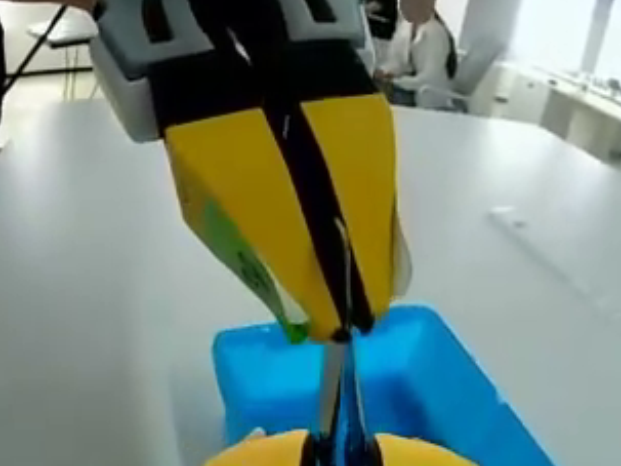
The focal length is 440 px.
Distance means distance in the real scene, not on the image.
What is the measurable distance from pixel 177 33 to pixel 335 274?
7.0 centimetres

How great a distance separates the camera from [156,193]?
1.349 feet

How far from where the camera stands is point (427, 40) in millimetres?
2018

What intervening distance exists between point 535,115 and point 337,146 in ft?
10.628

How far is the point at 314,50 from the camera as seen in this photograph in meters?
0.102

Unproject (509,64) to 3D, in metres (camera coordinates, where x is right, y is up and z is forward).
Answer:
(1.656, 1.438, 3.193)

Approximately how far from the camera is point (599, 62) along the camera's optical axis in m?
4.066

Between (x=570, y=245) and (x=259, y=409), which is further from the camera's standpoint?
(x=570, y=245)

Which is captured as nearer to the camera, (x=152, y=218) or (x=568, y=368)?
(x=568, y=368)

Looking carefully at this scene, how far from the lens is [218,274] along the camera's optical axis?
1.042 feet

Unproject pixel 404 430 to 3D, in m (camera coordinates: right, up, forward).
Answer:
(0.050, -0.108, 0.216)

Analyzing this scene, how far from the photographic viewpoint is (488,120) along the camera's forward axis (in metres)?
0.978

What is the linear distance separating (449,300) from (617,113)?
116.11 inches

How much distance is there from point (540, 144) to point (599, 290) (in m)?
0.605

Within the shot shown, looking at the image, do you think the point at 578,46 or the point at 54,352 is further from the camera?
the point at 578,46

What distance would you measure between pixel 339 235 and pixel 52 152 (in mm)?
513

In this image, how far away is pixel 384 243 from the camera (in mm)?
80

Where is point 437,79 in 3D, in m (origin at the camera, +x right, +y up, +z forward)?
(0.651, 0.806, 2.090)

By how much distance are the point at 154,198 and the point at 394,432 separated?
30.8 centimetres

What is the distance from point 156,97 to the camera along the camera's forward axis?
0.090m

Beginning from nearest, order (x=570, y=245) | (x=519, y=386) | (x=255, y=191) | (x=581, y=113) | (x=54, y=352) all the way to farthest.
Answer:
(x=255, y=191) → (x=54, y=352) → (x=519, y=386) → (x=570, y=245) → (x=581, y=113)

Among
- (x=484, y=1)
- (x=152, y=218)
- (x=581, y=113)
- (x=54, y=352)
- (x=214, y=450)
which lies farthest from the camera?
(x=484, y=1)

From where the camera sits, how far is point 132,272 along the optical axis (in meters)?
0.303
